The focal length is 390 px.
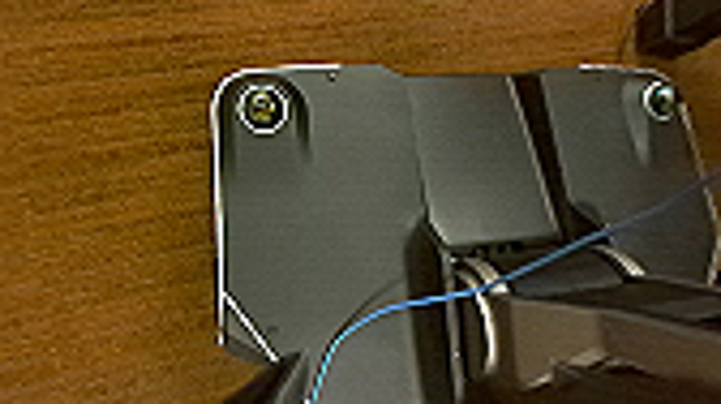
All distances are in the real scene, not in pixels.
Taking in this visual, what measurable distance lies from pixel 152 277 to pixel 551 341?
47.3 centimetres

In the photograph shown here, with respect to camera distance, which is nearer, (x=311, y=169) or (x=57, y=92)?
(x=311, y=169)

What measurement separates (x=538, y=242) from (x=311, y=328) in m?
0.311

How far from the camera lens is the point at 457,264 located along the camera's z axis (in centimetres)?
39.6

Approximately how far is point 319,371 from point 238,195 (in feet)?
0.657

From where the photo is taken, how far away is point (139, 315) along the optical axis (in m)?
0.489

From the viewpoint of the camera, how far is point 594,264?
37.9 centimetres

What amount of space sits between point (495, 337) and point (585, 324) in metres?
0.086

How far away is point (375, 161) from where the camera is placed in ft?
1.487

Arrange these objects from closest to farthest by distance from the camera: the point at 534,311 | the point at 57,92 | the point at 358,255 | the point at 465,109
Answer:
the point at 534,311 → the point at 358,255 → the point at 465,109 → the point at 57,92

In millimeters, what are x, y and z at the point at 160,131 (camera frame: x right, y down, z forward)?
(-340, -121, 663)

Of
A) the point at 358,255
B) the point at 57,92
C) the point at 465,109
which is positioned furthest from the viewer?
the point at 57,92

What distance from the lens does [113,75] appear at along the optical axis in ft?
2.235

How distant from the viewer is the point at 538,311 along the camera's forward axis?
32.5cm

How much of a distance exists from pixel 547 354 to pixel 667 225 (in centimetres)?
36.1

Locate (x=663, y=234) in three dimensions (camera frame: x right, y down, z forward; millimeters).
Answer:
(417, 44, 536)

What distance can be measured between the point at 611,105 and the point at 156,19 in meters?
0.778

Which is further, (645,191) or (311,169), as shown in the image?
(645,191)

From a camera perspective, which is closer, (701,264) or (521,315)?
(521,315)

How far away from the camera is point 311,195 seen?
43.2cm

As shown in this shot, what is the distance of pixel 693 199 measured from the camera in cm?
55.0

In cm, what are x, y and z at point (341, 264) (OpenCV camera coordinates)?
(-2.1, 6.7, 42.0)

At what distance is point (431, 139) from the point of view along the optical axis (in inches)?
19.85
